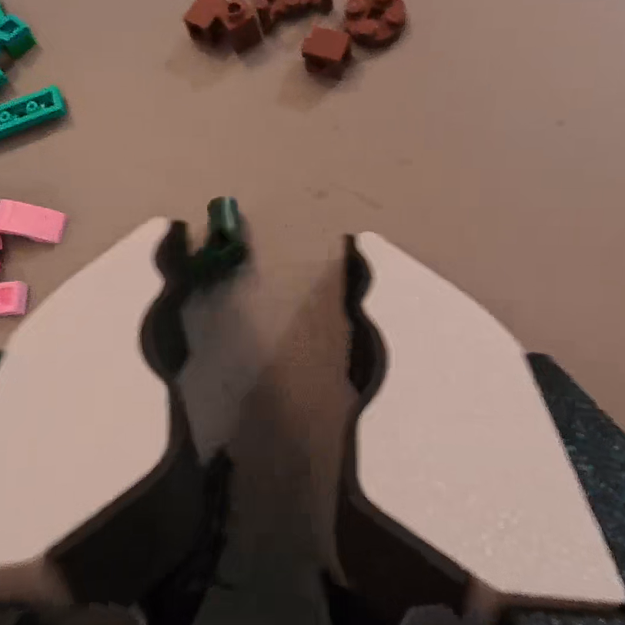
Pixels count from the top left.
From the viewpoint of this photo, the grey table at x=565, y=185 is 15 centimeters away.
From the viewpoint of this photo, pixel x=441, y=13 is 16 centimeters away.
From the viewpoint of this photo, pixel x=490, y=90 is 16 centimeters away.
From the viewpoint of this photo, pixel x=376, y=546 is 7 centimeters away.
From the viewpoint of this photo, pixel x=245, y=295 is 15 centimeters away.
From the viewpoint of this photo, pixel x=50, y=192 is 16 centimeters away.
